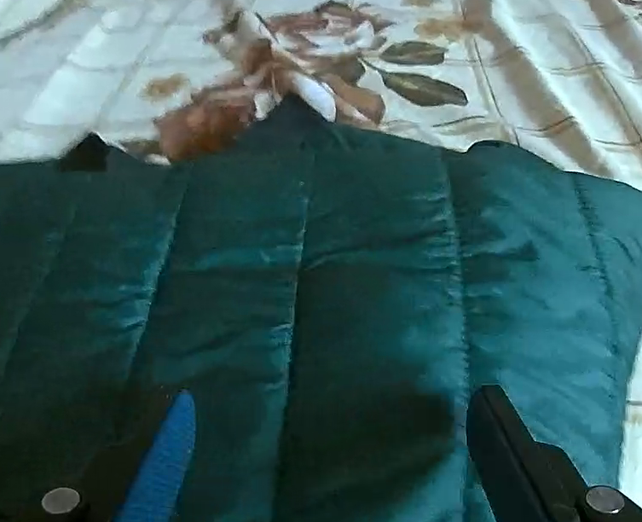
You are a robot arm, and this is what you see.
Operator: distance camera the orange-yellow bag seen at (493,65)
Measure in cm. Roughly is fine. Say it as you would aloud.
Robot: Orange-yellow bag not found.
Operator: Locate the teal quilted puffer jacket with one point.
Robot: (233,304)
